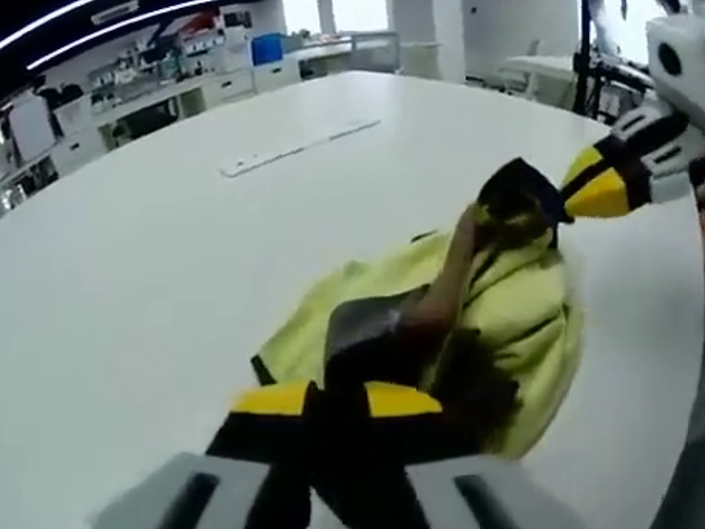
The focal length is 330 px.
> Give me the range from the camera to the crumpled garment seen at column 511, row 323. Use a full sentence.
From where the picture was taken, the crumpled garment seen at column 511, row 323 is about 144 millimetres away.
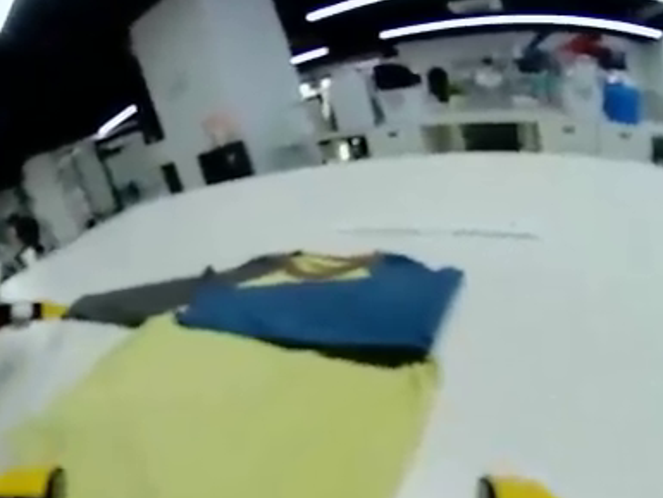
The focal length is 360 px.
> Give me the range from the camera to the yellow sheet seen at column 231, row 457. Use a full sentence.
From where the picture was taken, the yellow sheet seen at column 231, row 457 is about 205 millimetres away.
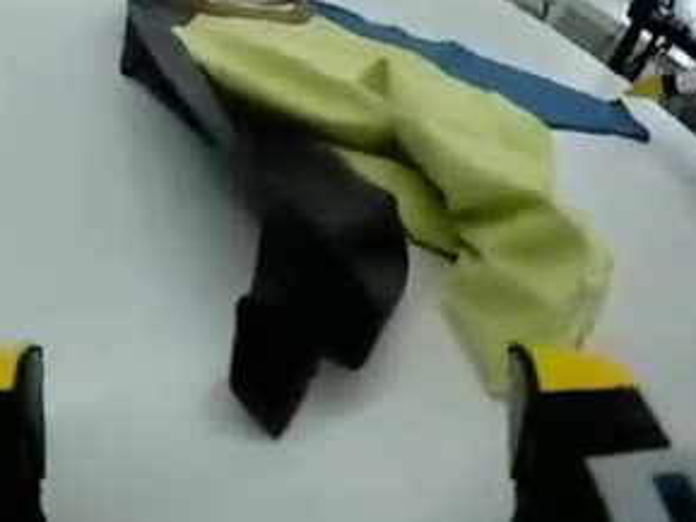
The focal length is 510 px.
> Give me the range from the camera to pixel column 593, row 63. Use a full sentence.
From where the picture was taken, pixel column 593, row 63 is about 760 millimetres away.
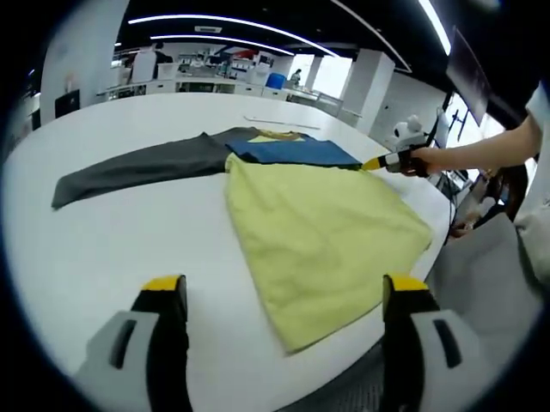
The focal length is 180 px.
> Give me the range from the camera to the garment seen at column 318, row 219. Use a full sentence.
From where the picture was taken, the garment seen at column 318, row 219 is about 226 millimetres away.
